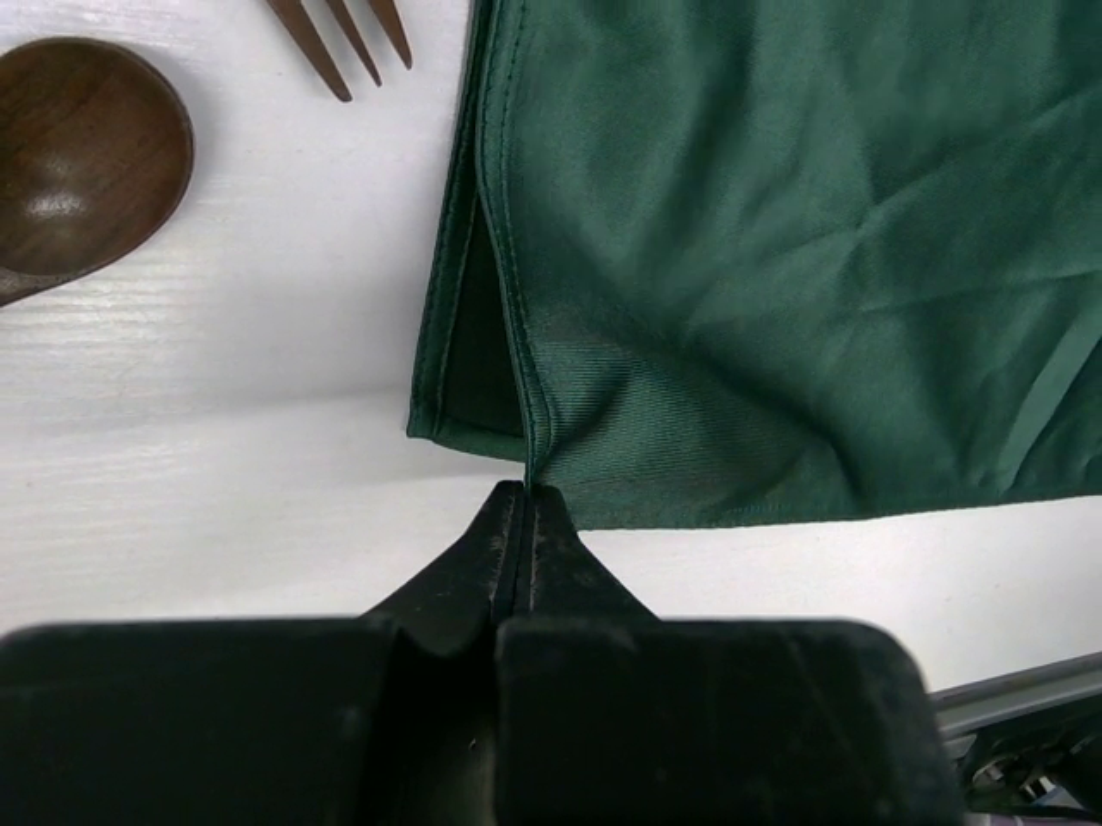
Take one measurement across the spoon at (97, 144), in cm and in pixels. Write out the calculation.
Real size ≈ 3.9 cm
Endpoints: (97, 40), (97, 269)
Size in the image = 269 - 40 = 229 px
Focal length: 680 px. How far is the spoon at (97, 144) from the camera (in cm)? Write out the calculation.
Distance from the camera = focal length · real size / size in the image = 680 · 3.9 / 229 = 11.6 cm
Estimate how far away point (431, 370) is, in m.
0.168
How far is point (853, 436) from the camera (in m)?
0.228
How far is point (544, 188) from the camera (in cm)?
15.6
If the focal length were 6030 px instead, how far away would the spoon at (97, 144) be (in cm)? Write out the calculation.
Distance from the camera = focal length · real size / size in the image = 6030 · 3.9 / 229 = 102.7 cm
